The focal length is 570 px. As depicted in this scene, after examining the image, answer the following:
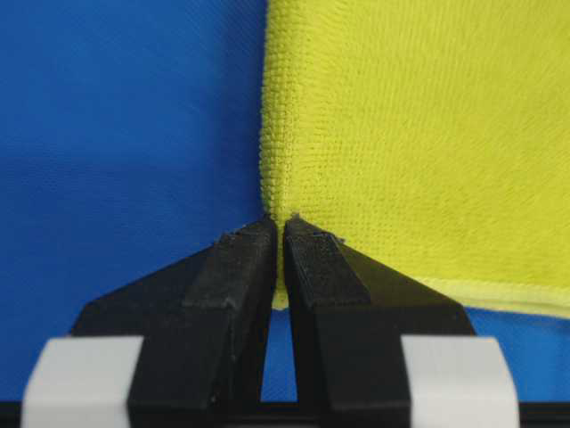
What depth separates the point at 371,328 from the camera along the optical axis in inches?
2.95

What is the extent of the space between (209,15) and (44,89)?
2.01 inches

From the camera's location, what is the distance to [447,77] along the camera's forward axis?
171mm

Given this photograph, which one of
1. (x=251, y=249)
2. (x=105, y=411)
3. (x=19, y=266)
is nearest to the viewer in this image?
(x=105, y=411)

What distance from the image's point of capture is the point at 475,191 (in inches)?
6.72

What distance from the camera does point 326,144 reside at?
16.8 cm

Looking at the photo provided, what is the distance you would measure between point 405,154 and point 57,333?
4.47 inches

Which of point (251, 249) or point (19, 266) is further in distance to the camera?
point (19, 266)

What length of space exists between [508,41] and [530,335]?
89 millimetres

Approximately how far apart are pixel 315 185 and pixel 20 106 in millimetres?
87

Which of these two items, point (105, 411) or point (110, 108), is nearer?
point (105, 411)

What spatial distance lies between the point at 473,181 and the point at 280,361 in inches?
3.21

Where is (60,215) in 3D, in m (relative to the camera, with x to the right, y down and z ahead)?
(-0.061, 0.001, 0.160)

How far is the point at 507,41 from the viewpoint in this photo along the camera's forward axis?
0.17m

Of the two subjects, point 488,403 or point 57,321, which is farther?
point 57,321

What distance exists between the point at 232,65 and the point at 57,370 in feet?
0.37

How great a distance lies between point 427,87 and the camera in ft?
0.56

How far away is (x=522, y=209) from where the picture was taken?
17.1cm

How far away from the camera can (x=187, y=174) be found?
0.533ft

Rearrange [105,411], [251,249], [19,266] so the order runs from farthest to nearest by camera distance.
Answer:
[19,266], [251,249], [105,411]

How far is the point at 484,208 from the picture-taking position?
171 mm

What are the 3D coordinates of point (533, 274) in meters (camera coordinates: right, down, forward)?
(0.078, 0.019, 0.171)

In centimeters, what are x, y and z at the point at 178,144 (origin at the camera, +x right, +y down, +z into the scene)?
(-2.7, -1.9, 16.2)
